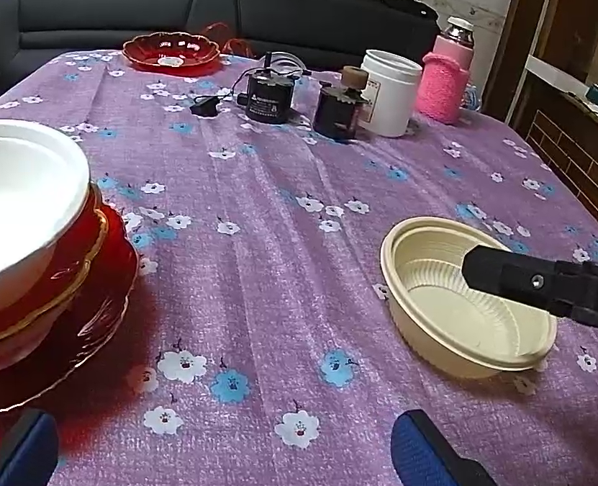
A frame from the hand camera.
If you stretched a string from the white jar at (388, 91) straight to pixel (200, 221), how long would it be? Not visible? Then just say "unknown".
=> 35.0 cm
Locate a pink-sleeved bottle and estimate the distance from the camera (centimetres). Not visible? Then just say "unknown".
=> (446, 81), 68.5 cm
From the camera's point of view, is pixel (157, 271) or pixel (52, 200) farther away?
=> pixel (157, 271)
Is pixel (561, 82) nearer the camera than pixel (514, 192), or is it the reverse?
=> pixel (514, 192)
Do you see a cream plastic bowl anywhere? Reply YES or NO.
=> YES
distance from camera to the dark jar at (337, 110)? Not visible? Then just say "unknown".
=> 54.3 cm
